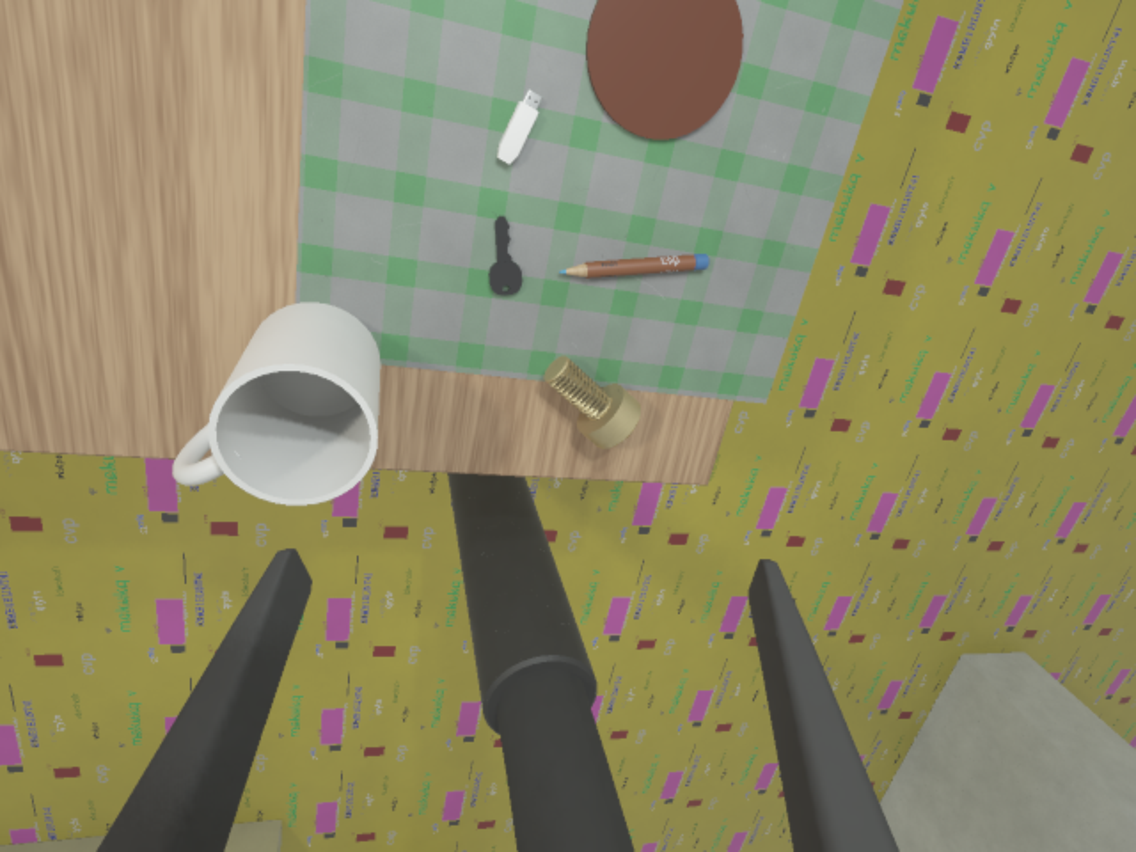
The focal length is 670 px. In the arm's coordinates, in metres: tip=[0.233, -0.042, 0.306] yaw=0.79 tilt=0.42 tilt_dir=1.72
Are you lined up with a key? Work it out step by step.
Key: at (504, 263)
Going straight down, the gripper lands at: (436, 252)
Gap right in the image ≈ 0.037 m
Gap up in the image ≈ -0.007 m
Image right, in the arm's axes = (cos(yaw), sin(yaw)) = (cos(0.79), sin(0.79)) = (0.704, 0.710)
Image up, in the arm's axes = (-sin(yaw), cos(yaw)) = (-0.710, 0.704)
Move = gap right × image right + gap up × image up = 0.037 × (0.704, 0.710) + (-0.007) × (-0.710, 0.704) = (0.031, 0.021) m
Target = tip + move = (0.233, -0.042) + (0.031, 0.021) = (0.264, -0.021) m
Distance to move = √(0.031² + 0.021²) = 0.037 m
Lined up (within 0.02 m)? 0.037 ≥ 0.02, so no
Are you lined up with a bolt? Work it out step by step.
Bolt: at (597, 405)
Going straight down, the gripper lands at: (436, 252)
Gap right in the image ≈ 0.086 m
Gap up in the image ≈ -0.088 m
Image right, in the arm's axes = (cos(yaw), sin(yaw)) = (cos(0.79), sin(0.79)) = (0.704, 0.710)
Image up, in the arm's axes = (-sin(yaw), cos(yaw)) = (-0.710, 0.704)
Move = gap right × image right + gap up × image up = 0.086 × (0.704, 0.710) + (-0.088) × (-0.710, 0.704) = (0.123, -0.001) m
Target = tip + move = (0.233, -0.042) + (0.123, -0.001) = (0.356, -0.043) m
Distance to move = √(0.123² + (-0.001)²) = 0.123 m
Lined up (within 0.02 m)? 0.123 ≥ 0.02, so no
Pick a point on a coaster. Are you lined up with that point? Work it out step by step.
Coaster: at (662, 63)
Going straight down, the gripper lands at: (436, 252)
Gap right in the image ≈ 0.124 m
Gap up in the image ≈ 0.093 m
Image right, in the arm's axes = (cos(yaw), sin(yaw)) = (cos(0.79), sin(0.79)) = (0.704, 0.710)
Image up, in the arm's axes = (-sin(yaw), cos(yaw)) = (-0.710, 0.704)
Move = gap right × image right + gap up × image up = 0.124 × (0.704, 0.710) + 0.093 × (-0.710, 0.704) = (0.021, 0.154) m
Target = tip + move = (0.233, -0.042) + (0.021, 0.154) = (0.254, 0.112) m
Distance to move = √(0.021² + 0.154²) = 0.155 m
Lined up (within 0.02 m)? 0.155 ≥ 0.02, so no
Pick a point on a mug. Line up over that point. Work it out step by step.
Mug: at (293, 412)
Going straight down, the gripper lands at: (436, 252)
Gap right in the image ≈ -0.087 m
Gap up in the image ≈ -0.085 m
Image right, in the arm's axes = (cos(yaw), sin(yaw)) = (cos(0.79), sin(0.79)) = (0.704, 0.710)
Image up, in the arm's axes = (-sin(yaw), cos(yaw)) = (-0.710, 0.704)
Move = gap right × image right + gap up × image up = -0.087 × (0.704, 0.710) + (-0.085) × (-0.710, 0.704) = (-0.001, -0.122) m
Target = tip + move = (0.233, -0.042) + (-0.001, -0.122) = (0.232, -0.164) m
Distance to move = √((-0.001)² + (-0.122)²) = 0.122 m
Lined up to begin with (within 0.02 m)? 0.122 ≥ 0.02, so no
